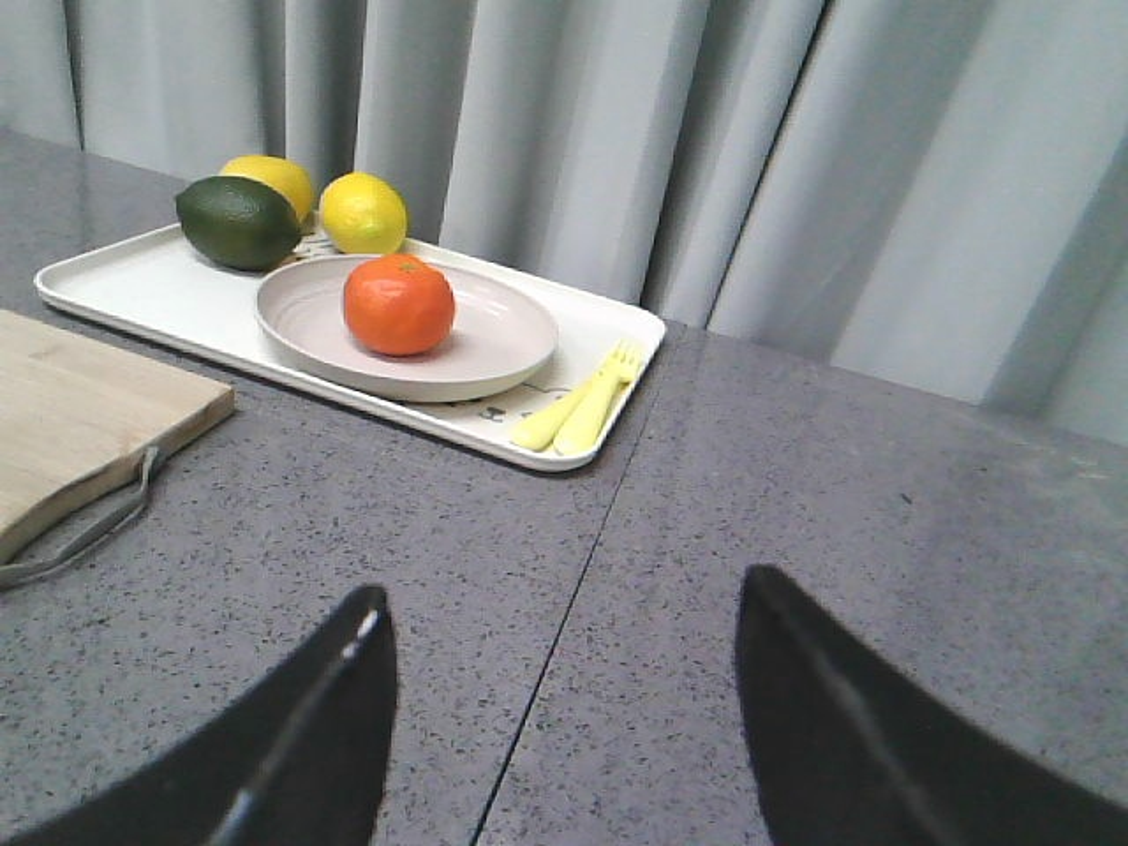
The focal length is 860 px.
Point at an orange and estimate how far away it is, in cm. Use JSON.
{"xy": [397, 304], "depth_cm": 54.2}
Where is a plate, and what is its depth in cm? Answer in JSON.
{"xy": [503, 335], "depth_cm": 63.2}
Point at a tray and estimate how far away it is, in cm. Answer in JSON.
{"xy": [147, 286], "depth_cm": 61.2}
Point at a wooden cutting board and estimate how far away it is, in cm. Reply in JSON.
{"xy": [83, 404], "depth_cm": 44.0}
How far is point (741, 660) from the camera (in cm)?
11.3
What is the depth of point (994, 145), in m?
0.604
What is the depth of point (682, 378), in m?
0.637
